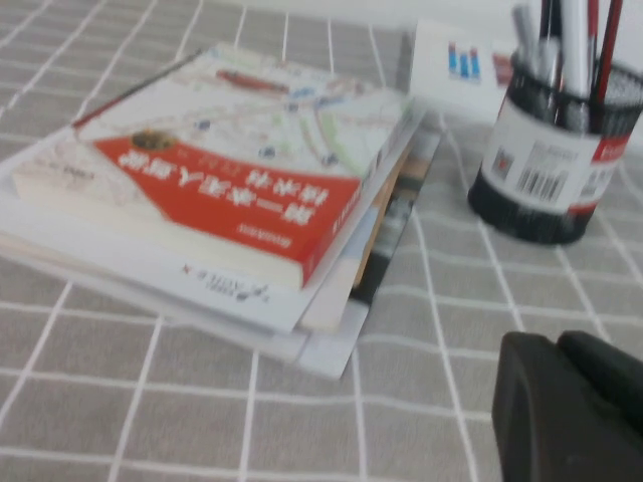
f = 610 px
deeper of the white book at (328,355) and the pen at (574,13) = The pen.
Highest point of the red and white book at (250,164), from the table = 3.4 cm.
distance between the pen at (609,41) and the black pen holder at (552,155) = 8.3 cm.
